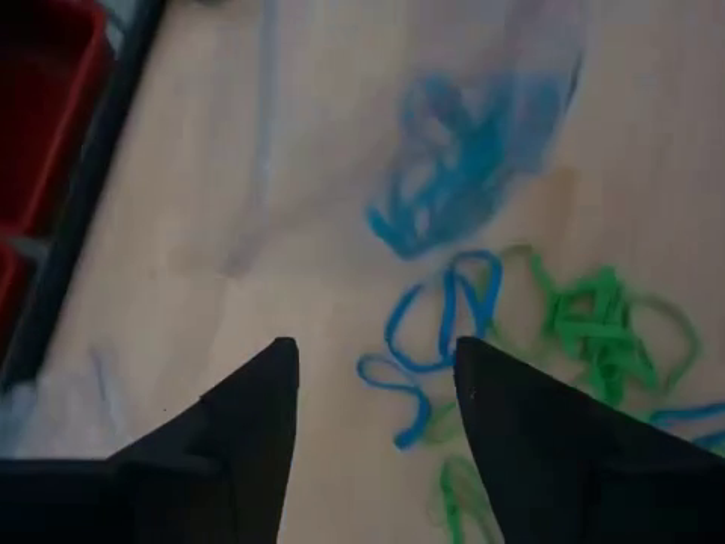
Work out how far the surface at (458, 253) is from the camera's viewpoint. Report lengths in meters. A rough figure will do. Answer in a sentence. Answer: The estimated depth of the surface at (458, 253) from the camera is 0.31 m.
i need the depth for the surface at (697, 180)
Report lengths in meters. A rough figure will do. Answer in a sentence. Answer: The surface at (697, 180) lies at roughly 0.27 m from the camera.
What's the depth to the surface at (213, 349) in meters? A rough figure will do. Answer in a sentence. Answer: In camera coordinates, the surface at (213, 349) has a depth of 0.35 m.
please estimate depth for the surface at (118, 192)
Report lengths in meters. A rough figure will do. Answer in a sentence. Answer: The z-distance from the camera to the surface at (118, 192) is 0.43 m.
Estimate depth: the surface at (401, 298). Report lengths in meters. A rough figure will do. Answer in a sentence. Answer: From the lens, the surface at (401, 298) is about 0.31 m away.
